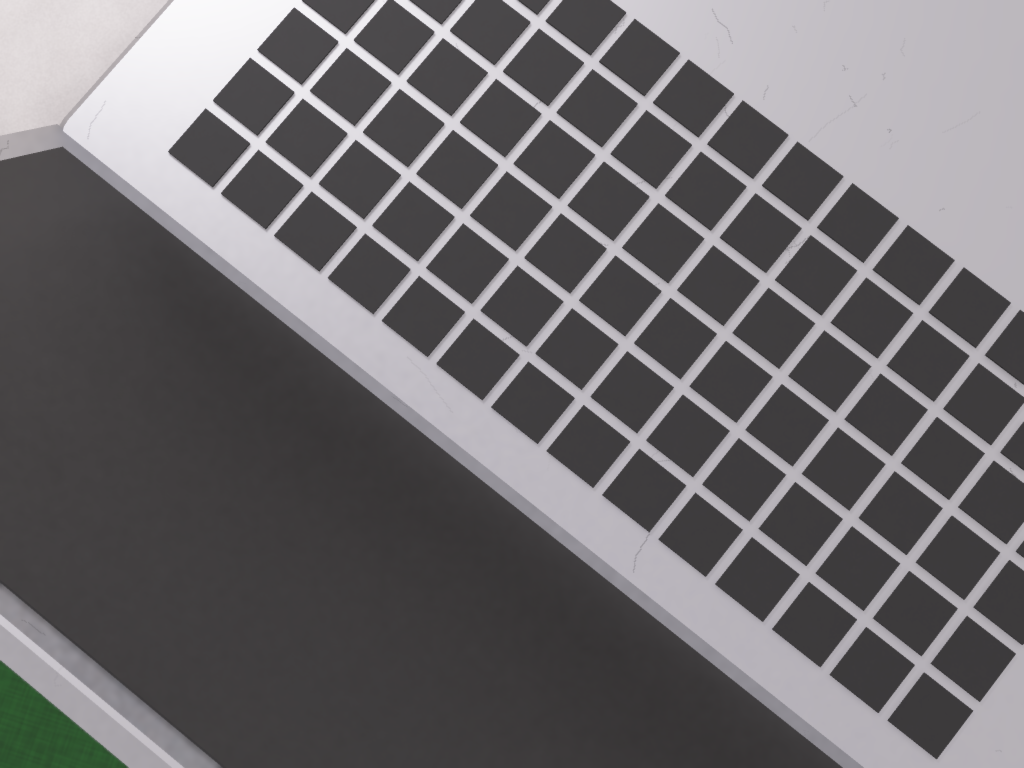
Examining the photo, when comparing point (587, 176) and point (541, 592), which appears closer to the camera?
point (541, 592)

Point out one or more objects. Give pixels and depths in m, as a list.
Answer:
- laptop [524, 387]: 0.587 m

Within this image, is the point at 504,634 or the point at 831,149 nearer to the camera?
the point at 504,634

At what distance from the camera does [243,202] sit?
0.60 meters

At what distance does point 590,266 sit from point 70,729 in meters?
0.83

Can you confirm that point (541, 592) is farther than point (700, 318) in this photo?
No

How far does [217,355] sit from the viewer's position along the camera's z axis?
0.54m

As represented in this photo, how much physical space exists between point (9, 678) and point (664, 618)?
850 mm

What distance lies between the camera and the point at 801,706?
571 mm

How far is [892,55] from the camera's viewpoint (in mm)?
608

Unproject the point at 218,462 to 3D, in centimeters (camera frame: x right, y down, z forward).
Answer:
(-6.7, 1.8, 50.0)

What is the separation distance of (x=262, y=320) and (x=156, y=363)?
59mm

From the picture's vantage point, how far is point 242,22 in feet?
2.00

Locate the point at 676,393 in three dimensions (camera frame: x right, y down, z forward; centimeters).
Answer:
(4.4, 0.3, 58.8)

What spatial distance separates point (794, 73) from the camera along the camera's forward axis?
0.61 meters

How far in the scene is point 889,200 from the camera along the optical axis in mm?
600

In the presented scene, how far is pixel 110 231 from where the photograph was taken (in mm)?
566

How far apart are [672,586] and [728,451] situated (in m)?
0.04
